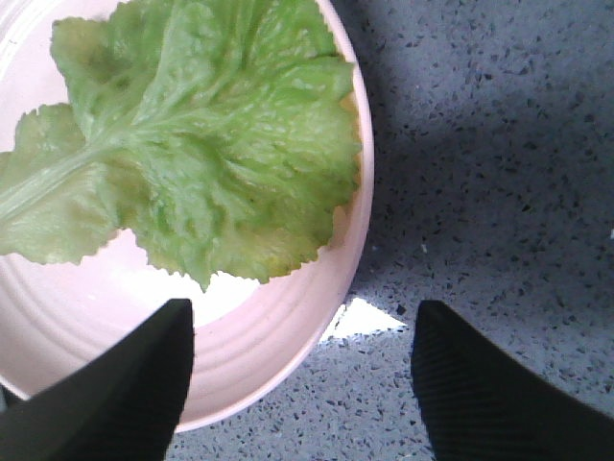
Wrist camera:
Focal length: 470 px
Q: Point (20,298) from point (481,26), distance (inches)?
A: I'd say 8.1 in.
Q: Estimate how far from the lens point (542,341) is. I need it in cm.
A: Somewhere near 16.0 cm.
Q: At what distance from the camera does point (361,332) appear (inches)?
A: 6.9 in, roughly.
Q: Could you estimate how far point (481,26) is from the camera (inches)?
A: It's roughly 6.3 in from the lens.
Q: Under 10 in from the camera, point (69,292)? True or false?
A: True
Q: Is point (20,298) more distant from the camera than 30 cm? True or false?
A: False
